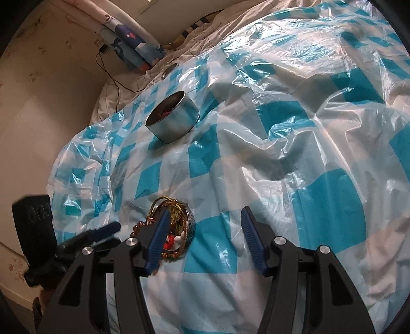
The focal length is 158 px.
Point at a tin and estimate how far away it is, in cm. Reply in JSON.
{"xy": [173, 118], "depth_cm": 24.8}
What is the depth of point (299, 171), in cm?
11.1
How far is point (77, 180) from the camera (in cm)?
39.1
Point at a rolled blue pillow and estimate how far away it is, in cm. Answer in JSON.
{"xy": [136, 48], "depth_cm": 62.5}
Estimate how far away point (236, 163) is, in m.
0.151
